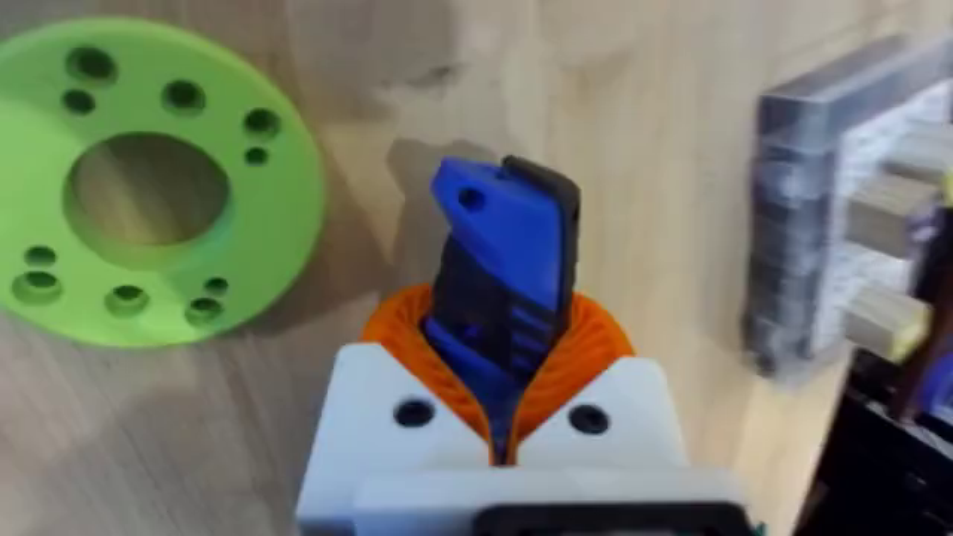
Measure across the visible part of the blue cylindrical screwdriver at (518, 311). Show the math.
True size ≈ 4.1 cm
Edge pixels: (431, 304), (569, 316)
Size in pixels = √((569 - 431)² + (316 - 304)²) = 139 px
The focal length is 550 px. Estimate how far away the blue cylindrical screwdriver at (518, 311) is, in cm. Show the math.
Depth = focal length × true size / size in pixels = 550 × 4.1 / 139 = 16.2 cm
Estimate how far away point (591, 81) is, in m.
0.218
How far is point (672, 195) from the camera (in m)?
0.273
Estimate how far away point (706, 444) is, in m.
0.420
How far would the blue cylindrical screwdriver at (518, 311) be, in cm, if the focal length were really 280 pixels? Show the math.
Depth = focal length × true size / size in pixels = 280 × 4.1 / 139 = 8.3 cm
